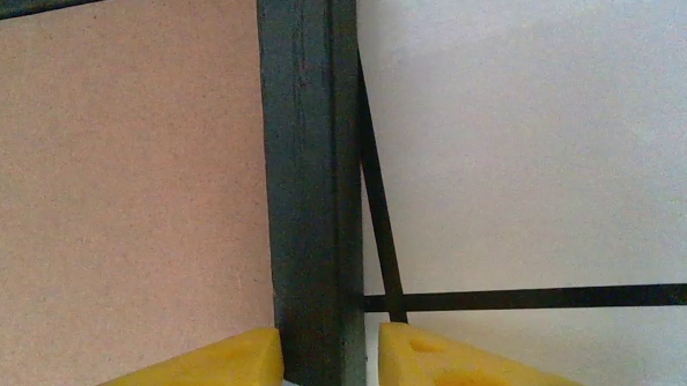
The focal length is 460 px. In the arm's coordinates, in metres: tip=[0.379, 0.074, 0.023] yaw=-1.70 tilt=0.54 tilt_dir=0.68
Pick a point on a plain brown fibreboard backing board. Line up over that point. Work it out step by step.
Plain brown fibreboard backing board: pixel (106, 213)
Spot straight below the gripper: (326, 349)
Gap right in the picture ~ -0.067 m
Gap up in the picture ~ 0.024 m
Picture right, in the arm's axes = (cos(yaw), sin(yaw)) = (cos(-1.70), sin(-1.70)) = (-0.129, -0.992)
Picture up, in the arm's axes = (-sin(yaw), cos(yaw)) = (0.992, -0.129)
Move = gap right * picture right + gap up * picture up = -0.067 * (-0.129, -0.992) + 0.024 * (0.992, -0.129) = (0.032, 0.063) m
Target = tip + move = (0.379, 0.074) + (0.032, 0.063) = (0.411, 0.137) m
Length of the move = sqrt(0.032**2 + 0.063**2) = 0.071 m
Lined up before moving (within 0.02 m)? 0.071 >= 0.02, so no
